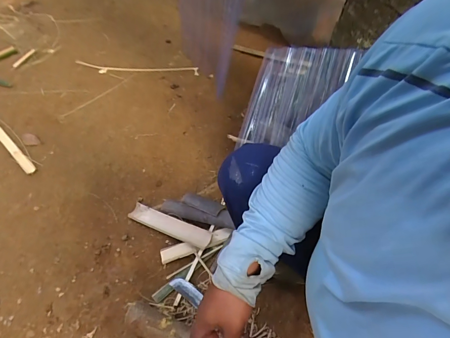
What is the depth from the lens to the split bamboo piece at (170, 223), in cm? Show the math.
Edge pixels: (132, 210), (210, 243)
Real size parallel to the image plane: about 29.4 cm
Apparent size = sqrt((210 - 132)^2 + (243 - 210)^2) = 85 px
Focal length: about 290 px
Distance from the camera = focal length * real size / apparent size = 290 * 29.4 / 85 = 100.3 cm
